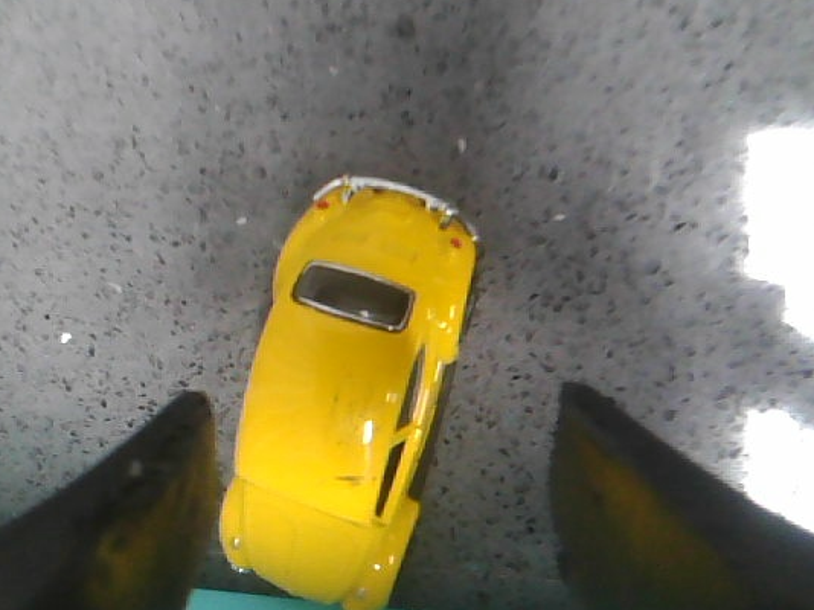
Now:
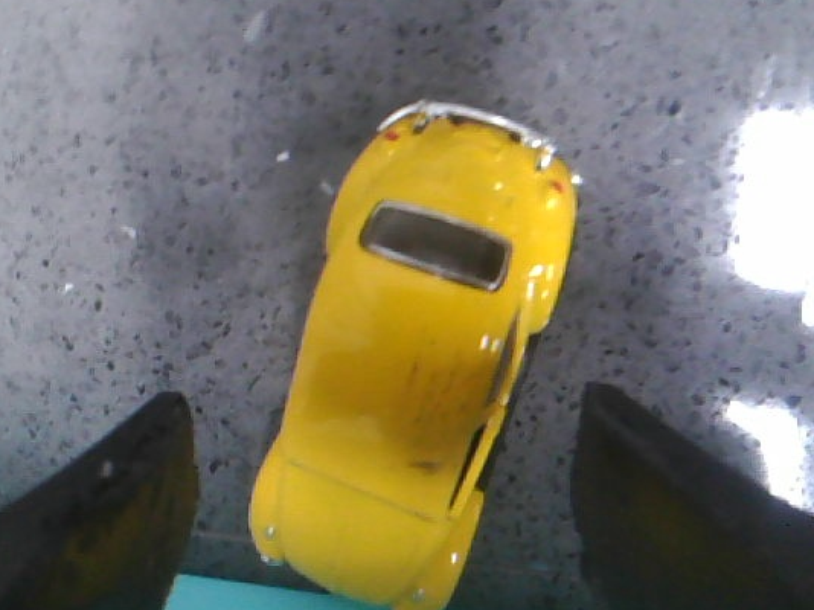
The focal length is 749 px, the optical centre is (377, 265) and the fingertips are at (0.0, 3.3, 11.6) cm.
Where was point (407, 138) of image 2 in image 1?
[335, 206]
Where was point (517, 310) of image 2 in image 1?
[421, 346]
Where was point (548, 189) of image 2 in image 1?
[448, 245]
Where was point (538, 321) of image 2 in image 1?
[444, 354]
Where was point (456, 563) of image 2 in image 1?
[393, 564]
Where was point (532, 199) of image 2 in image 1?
[434, 253]
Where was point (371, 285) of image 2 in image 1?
[301, 331]
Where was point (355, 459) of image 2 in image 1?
[295, 472]
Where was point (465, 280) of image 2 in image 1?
[375, 324]
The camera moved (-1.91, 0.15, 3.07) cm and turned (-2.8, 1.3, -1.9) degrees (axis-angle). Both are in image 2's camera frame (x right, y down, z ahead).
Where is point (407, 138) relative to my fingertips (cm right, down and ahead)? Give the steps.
Same point in image 1: (335, 206)
Lens distortion: small
Corrected for the turn = (335, 206) rotated by (2.8, -1.3, 1.9) degrees = (320, 167)
Disparity in x = 320 - 407 = -87 px
Pixels from centre = 320 - 377 = -57 px
Depth = (focal length * move right - pixels from centre * move ahead) / disparity = (749 * (-1.91) - (-57) * 3.07) / (-87) = (-1430.59 - (-174.99)) / (-87) = -1255.6 / (-87) = 14.4 cm
Right of the camera = (x - centre x) * depth / focal length = (407 - 377) * 14.4 / 749 = 0.6 cm
Down from the camera = (y - centre y) * depth / focal length = (138 - 265) * 14.4 / 749 = -2.4 cm
From the fingertips = (right, down, depth) - fingertips = (0.6, -2.4, 14.4) - (0.0, 3.3, 11.6) = (0.6, -5.7, 2.8) cm
Between the fingers? no
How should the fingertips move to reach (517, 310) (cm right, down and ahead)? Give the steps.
Same point in image 1: (421, 346)
Lens distortion: small
Corrected for the turn = (421, 346) rotated by (2.8, -1.3, 1.9) degrees = (402, 310)
Disparity in x = 402 - 517 = -115 px
Pixels from centre = 402 - 377 = 25 px
Depth = (focal length * move right - pixels from centre * move ahead) / disparity = (749 * (-1.91) - 25 * 3.07) / (-115) = (-1430.59 - 76.75) / (-115) = -1507.34 / (-115) = 13.1 cm
Right of the camera = (x - centre x) * depth / focal length = (517 - 377) * 13.1 / 749 = 2.4 cm
Down from the camera = (y - centre y) * depth / focal length = (310 - 265) * 13.1 / 749 = 0.8 cm
From the fingertips = (right, down, depth) - fingertips = (2.4, 0.8, 13.1) - (0.0, 3.3, 11.6) = (2.4, -2.5, 1.5) cm
Between the fingers? no
